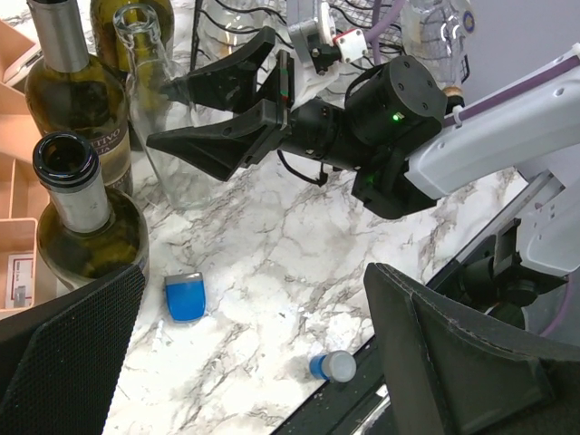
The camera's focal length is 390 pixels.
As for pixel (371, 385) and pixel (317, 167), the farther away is pixel (317, 167).
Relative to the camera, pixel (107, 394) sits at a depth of 113 mm.
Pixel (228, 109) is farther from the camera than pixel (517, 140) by 85 mm.
